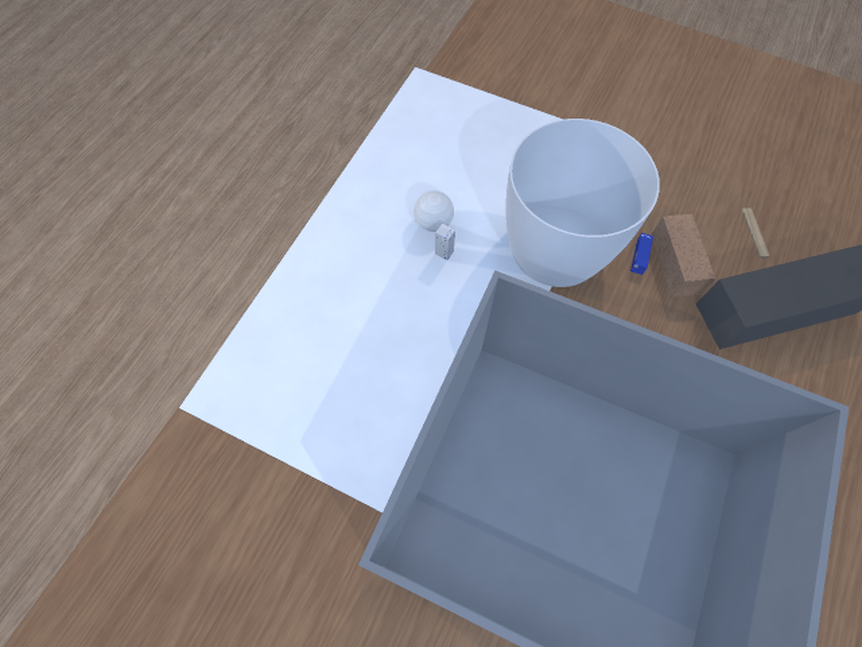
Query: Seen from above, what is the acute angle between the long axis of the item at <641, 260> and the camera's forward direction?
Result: 18 degrees
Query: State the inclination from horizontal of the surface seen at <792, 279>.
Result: 0 degrees
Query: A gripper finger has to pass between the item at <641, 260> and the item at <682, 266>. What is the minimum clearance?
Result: 0.7 cm
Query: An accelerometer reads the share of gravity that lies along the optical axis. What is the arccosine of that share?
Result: 25 degrees
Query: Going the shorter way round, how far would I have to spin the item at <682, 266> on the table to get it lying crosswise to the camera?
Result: 84 degrees
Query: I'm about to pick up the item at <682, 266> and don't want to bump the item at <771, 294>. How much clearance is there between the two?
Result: 1.1 cm
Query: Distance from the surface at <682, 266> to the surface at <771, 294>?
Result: 10.8 cm
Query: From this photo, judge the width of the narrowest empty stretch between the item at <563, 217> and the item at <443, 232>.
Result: 6.7 cm
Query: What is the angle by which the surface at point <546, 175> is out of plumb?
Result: 10 degrees
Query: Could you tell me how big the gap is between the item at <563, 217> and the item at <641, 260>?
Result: 3.6 cm
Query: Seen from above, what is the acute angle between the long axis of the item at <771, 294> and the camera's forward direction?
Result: 74 degrees
